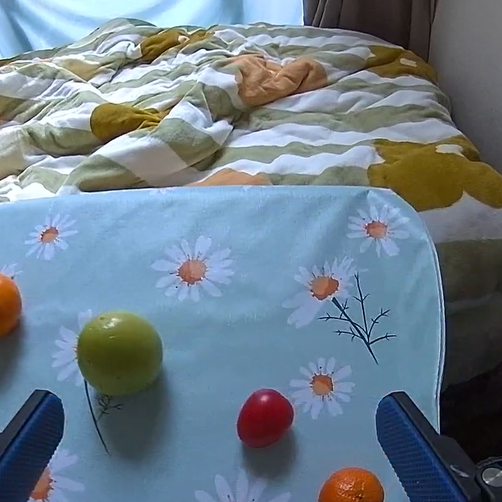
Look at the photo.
To slide the small dimpled tangerine @ [351, 498] toward the centre of the photo, which side of it should you push on, right or left?
right
Which side of the image has the smooth round green apple @ [119, 353] in it, left or right?
left
After a 90-degree counterclockwise rotation of the image, is the small dimpled tangerine @ [351, 498] positioned above or below the smooth round green apple @ [119, 353]?
above
If a loop walks image rows from top to bottom, which of the small dimpled tangerine @ [351, 498] or the smooth round green apple @ [119, 353] does it hit first?
the smooth round green apple
